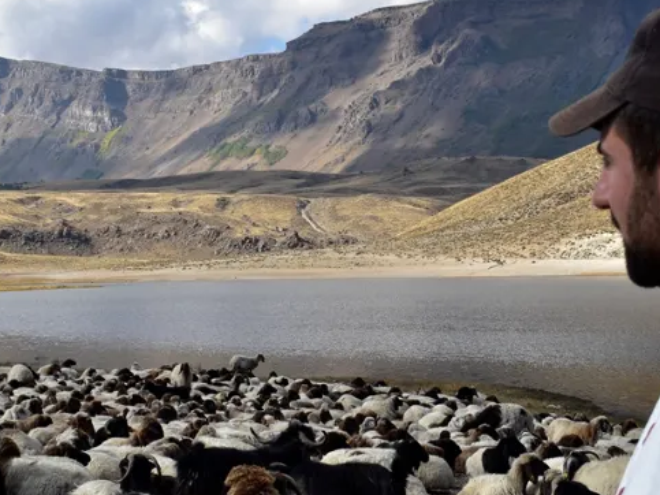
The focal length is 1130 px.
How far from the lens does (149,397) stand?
22249 millimetres

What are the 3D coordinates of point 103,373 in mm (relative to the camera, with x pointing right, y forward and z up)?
(-5801, 28686, -3235)

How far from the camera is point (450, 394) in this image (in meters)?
25.9

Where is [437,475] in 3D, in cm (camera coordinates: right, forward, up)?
(141, 1463, -297)

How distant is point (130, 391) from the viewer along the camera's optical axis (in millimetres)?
23619

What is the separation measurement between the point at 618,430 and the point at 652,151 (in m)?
18.7

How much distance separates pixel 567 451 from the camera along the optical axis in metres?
15.4

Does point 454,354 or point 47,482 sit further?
point 454,354

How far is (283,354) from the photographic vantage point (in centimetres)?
3585

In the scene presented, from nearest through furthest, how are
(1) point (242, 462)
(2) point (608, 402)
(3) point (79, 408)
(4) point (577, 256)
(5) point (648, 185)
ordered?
(5) point (648, 185), (1) point (242, 462), (3) point (79, 408), (2) point (608, 402), (4) point (577, 256)

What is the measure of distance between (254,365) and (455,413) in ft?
39.0

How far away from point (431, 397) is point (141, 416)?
7.11m

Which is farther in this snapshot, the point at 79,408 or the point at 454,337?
the point at 454,337

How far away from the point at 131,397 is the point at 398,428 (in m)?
6.01

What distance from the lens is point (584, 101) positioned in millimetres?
2117

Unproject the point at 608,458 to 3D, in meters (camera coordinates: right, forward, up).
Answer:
(3.31, 13.33, -2.51)

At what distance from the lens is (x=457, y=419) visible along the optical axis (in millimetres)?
19936

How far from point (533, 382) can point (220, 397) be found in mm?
8717

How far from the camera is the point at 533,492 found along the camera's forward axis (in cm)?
1236

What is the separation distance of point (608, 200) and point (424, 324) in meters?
42.0

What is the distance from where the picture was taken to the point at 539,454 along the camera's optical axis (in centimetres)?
1509

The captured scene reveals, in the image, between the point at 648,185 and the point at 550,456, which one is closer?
the point at 648,185

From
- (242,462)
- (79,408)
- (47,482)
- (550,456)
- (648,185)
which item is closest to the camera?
(648,185)
